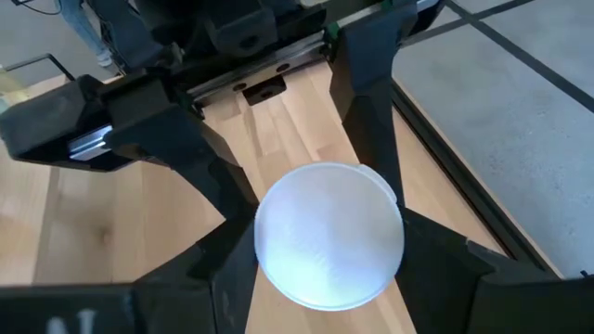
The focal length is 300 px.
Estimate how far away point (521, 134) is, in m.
1.334
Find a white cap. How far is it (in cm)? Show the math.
Location: (330, 231)
Opposite edges: (255, 236), (403, 236)
Span in pixels = 403 - 255 = 148 px
Actual span ≈ 4.3 cm
Distance from the camera = focal length * actual span / span in pixels = 300 * 4.3 / 148 = 8.7 cm
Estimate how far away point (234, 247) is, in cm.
7.1
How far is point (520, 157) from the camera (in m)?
1.273
